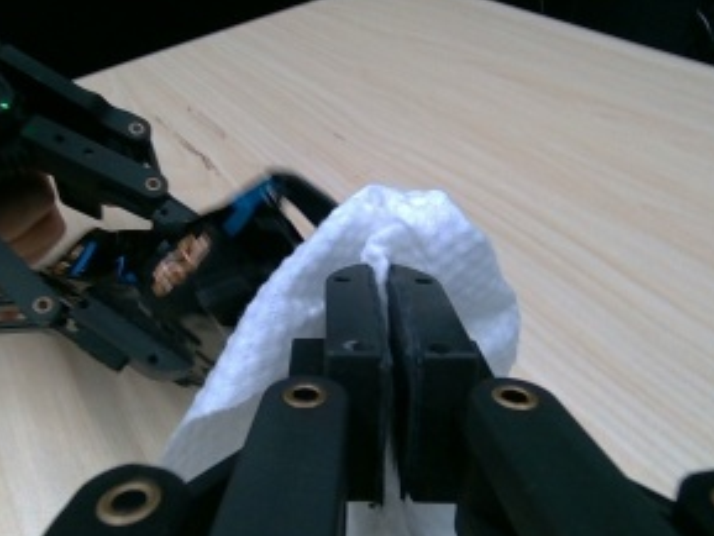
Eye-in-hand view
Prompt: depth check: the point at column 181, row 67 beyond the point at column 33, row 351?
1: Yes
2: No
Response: 1

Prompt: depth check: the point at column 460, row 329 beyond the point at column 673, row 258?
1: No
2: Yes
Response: 1

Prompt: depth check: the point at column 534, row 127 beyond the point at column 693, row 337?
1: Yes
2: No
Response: 1

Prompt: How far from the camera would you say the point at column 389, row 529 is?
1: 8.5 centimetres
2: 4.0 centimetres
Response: 1

